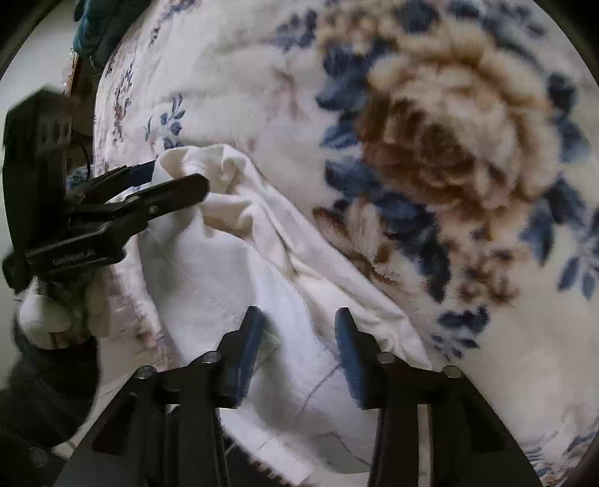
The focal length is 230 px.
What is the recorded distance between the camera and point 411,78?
0.201ft

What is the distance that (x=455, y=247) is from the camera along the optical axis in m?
0.08

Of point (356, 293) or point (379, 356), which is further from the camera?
point (356, 293)

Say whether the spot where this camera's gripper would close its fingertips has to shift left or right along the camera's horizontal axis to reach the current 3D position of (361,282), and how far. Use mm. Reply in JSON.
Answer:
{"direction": "right", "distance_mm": 30}

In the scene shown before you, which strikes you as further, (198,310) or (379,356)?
(198,310)

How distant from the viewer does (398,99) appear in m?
0.07

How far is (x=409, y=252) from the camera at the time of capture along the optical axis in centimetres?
9.2

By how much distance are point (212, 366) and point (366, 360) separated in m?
0.05

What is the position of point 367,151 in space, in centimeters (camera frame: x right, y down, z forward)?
(2.9, -4.1, 8.5)

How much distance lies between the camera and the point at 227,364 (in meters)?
0.07

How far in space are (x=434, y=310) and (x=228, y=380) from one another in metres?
0.09

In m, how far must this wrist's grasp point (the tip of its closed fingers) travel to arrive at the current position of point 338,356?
0.04

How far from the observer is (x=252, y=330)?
3.67 inches

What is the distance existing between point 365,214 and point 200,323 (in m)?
0.11

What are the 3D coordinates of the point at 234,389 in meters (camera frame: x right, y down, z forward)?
(-0.020, 0.043, 0.061)

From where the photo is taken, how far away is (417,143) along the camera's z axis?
73mm

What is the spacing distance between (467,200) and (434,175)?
0.055 ft

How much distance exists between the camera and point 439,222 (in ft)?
0.26

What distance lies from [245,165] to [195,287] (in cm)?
7.6

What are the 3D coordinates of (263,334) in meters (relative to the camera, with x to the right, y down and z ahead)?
(-0.018, 0.042, 0.111)

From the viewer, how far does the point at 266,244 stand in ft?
0.37

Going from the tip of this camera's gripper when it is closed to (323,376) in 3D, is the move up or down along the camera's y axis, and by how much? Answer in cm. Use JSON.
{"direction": "down", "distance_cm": 2.5}

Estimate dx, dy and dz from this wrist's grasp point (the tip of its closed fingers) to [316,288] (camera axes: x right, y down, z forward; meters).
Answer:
(0.008, -0.019, -0.020)

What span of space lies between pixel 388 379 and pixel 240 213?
0.10 meters
